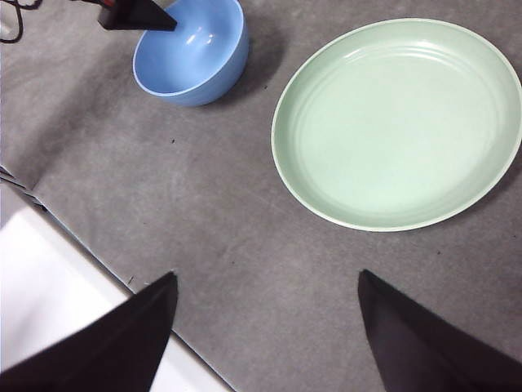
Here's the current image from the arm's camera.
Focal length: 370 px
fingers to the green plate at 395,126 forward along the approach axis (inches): 8.8
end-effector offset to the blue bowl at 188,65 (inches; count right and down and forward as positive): [-3.8, -2.2, 14.7]
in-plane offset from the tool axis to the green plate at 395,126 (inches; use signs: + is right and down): [4.5, -0.4]
